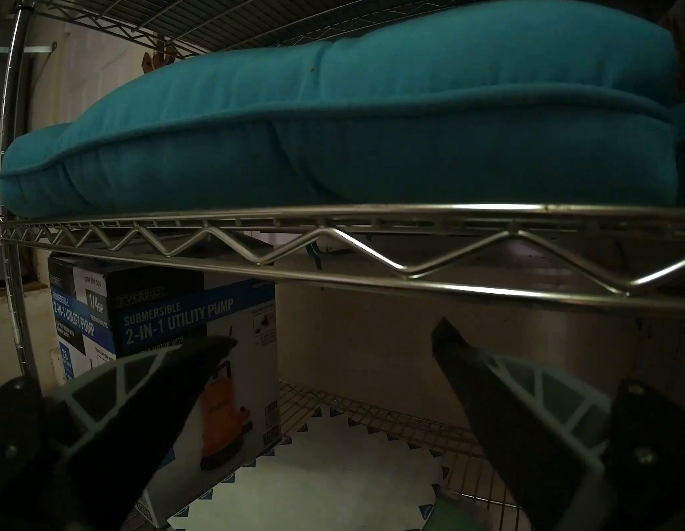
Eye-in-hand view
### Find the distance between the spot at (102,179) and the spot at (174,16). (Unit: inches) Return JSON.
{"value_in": 20.6}

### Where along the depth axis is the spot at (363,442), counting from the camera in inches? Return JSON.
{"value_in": 17.9}

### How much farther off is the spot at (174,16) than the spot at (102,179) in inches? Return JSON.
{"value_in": 12.3}

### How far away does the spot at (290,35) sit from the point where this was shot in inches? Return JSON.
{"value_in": 22.8}

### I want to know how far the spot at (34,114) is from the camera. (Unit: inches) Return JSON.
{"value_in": 56.4}

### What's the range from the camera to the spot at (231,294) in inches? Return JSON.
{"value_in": 16.1}

